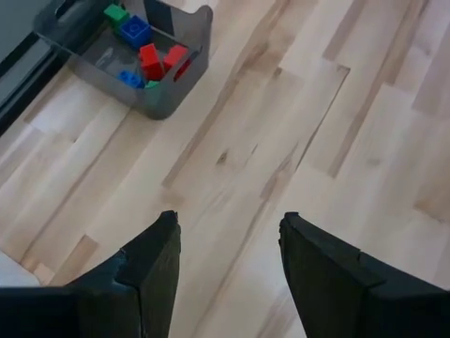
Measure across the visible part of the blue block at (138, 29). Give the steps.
Actual size: about 3.9 cm
Edge pixels: (127, 42), (146, 22)
Size in the image = sqrt((146 - 127)^2 + (42 - 22)^2) = 28 px
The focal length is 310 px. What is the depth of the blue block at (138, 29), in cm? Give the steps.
Depth = focal length * actual size / size in the image = 310 * 3.9 / 28 = 43.2 cm
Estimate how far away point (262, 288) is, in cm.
32.2
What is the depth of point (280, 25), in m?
0.441
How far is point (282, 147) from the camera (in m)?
0.376
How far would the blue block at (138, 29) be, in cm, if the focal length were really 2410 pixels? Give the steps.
Depth = focal length * actual size / size in the image = 2410 * 3.9 / 28 = 335.7 cm
